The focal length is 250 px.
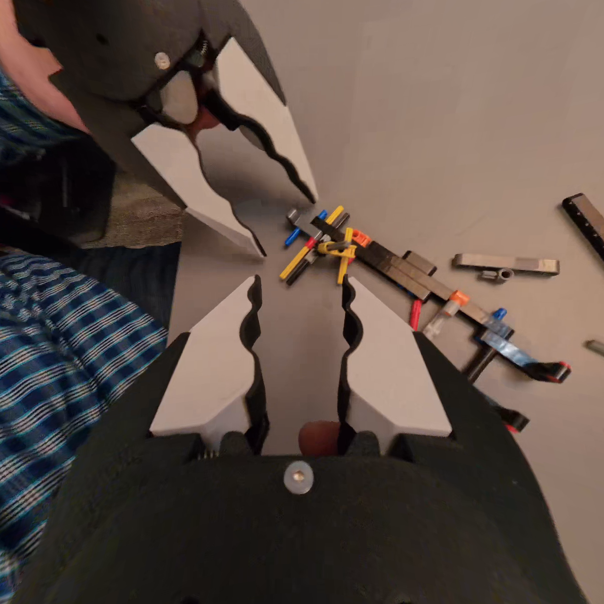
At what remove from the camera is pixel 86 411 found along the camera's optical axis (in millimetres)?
194

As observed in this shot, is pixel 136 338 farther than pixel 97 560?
Yes

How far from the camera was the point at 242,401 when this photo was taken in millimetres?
68

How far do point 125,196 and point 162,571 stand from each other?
1635 millimetres

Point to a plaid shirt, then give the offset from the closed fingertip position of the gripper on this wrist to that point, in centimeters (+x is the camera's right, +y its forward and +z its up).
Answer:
(65, 343), offset (-20.4, 6.6, -5.0)

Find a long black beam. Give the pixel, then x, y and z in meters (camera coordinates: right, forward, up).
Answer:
[585,222], at (0.170, 0.152, 0.048)

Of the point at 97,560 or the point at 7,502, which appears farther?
the point at 7,502

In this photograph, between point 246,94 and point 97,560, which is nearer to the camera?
point 97,560

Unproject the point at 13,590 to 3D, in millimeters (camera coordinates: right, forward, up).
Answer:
(-150, 132, -150)

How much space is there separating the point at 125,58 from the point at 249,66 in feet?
0.197

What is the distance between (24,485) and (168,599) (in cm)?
19.6

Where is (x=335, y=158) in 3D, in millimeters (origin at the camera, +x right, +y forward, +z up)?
(28, 213, 121)

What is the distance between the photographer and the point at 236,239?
7.15 inches

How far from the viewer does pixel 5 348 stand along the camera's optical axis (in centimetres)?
17.6

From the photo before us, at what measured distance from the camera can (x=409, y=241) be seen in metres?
0.183

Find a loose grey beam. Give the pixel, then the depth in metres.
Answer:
[505, 265], 0.157 metres

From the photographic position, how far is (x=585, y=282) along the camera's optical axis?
150 mm

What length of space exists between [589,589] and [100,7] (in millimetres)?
348

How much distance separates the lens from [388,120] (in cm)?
20.8

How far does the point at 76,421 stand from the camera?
18.5 centimetres
